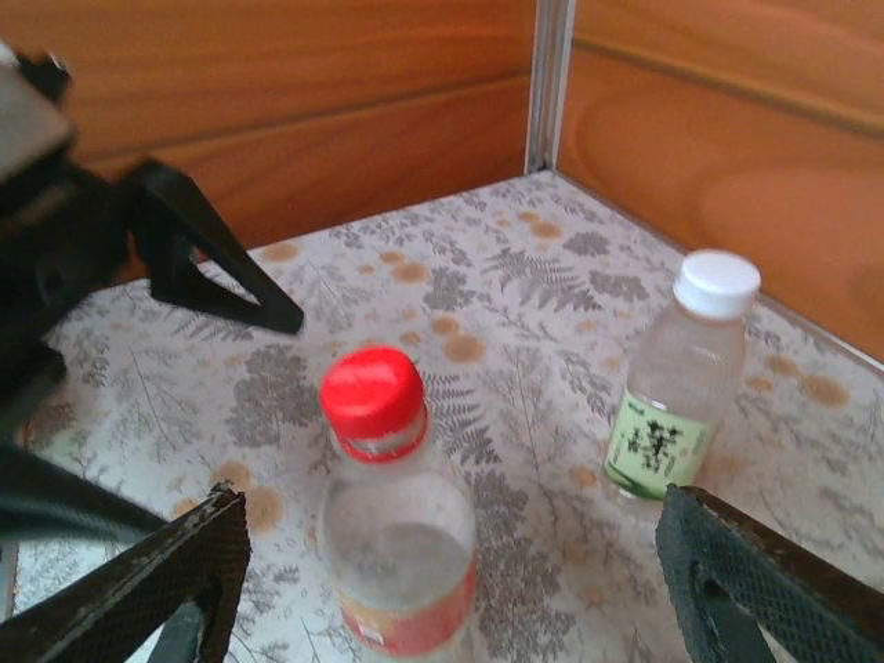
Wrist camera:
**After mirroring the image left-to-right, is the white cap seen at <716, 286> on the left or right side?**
left

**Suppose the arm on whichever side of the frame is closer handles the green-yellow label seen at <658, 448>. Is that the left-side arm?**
no

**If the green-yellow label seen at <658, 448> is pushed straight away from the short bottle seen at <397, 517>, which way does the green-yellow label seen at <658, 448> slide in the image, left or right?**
right

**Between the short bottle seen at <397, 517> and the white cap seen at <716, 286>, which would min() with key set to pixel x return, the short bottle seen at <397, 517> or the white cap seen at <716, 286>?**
the short bottle

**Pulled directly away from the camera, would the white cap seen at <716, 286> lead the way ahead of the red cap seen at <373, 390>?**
yes

